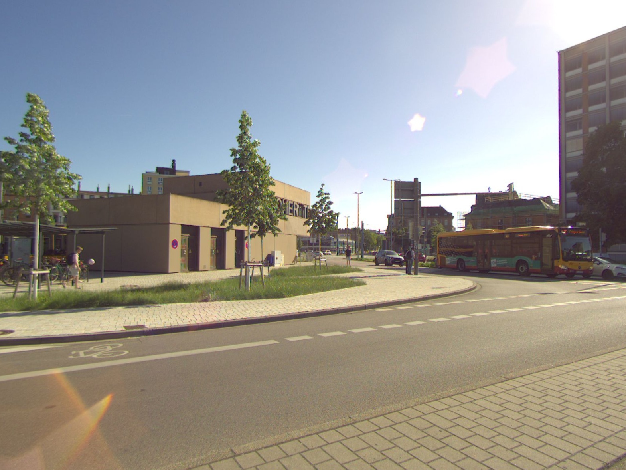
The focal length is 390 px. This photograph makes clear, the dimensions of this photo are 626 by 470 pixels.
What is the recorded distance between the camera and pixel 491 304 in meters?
10.4

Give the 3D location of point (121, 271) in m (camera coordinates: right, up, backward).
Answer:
(-10.99, -2.00, -21.99)

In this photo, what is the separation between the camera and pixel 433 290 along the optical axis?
1318cm

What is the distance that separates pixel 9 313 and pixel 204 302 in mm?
4366

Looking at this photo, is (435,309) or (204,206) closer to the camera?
(435,309)

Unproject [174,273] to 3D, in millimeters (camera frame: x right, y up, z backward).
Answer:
(-7597, -2039, -21200)

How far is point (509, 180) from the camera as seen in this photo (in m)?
29.4

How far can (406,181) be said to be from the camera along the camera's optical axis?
27.0m

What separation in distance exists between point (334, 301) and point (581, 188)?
4934 centimetres

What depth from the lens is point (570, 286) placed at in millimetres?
15671

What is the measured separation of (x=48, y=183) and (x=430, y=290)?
12147 mm

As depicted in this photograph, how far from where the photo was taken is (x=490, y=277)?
21.0m

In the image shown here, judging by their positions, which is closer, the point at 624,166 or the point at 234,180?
the point at 234,180

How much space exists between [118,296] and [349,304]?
22.5 feet

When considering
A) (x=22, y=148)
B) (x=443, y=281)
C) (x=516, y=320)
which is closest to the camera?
(x=516, y=320)

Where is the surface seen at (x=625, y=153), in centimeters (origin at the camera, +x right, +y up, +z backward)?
(3297, 830, -4340)

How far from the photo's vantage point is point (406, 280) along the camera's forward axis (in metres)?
18.2

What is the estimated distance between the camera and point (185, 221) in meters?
24.3

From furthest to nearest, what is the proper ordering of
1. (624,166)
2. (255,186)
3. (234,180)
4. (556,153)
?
(556,153)
(624,166)
(234,180)
(255,186)

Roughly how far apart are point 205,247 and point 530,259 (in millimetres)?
20791

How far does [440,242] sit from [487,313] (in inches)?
1027

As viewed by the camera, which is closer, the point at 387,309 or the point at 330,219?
the point at 387,309

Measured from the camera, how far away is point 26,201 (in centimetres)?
1136
